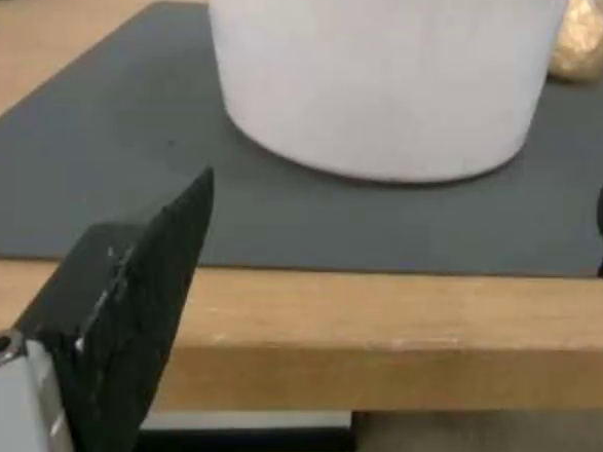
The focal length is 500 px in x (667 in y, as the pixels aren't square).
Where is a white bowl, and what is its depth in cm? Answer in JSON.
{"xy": [384, 32], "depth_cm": 22.5}
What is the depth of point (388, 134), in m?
0.255
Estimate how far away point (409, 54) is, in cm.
23.3
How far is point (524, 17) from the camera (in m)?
0.245
